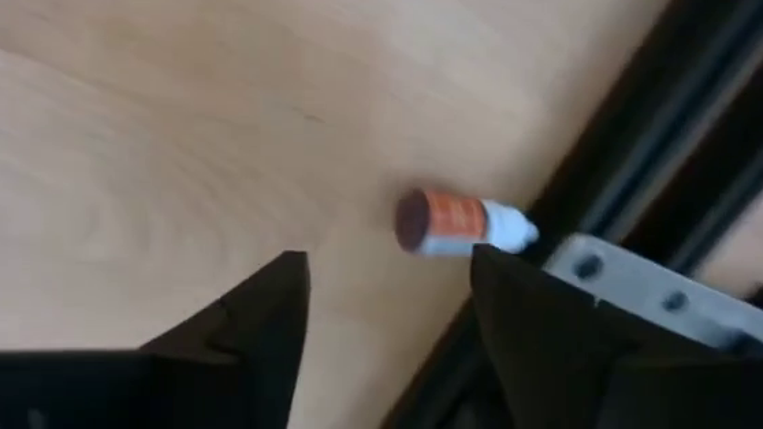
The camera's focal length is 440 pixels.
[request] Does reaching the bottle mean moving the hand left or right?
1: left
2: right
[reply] 2
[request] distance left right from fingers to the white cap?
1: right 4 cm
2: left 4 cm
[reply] 1
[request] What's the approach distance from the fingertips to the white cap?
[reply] 2 cm
